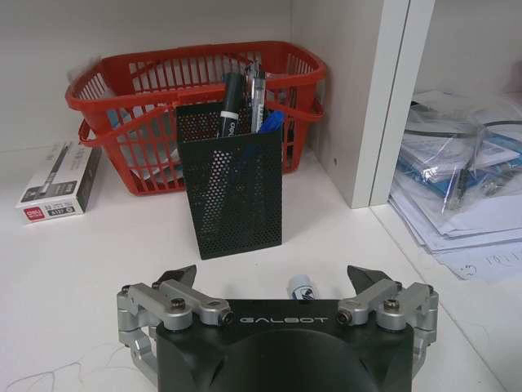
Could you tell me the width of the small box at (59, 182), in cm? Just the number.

6.8

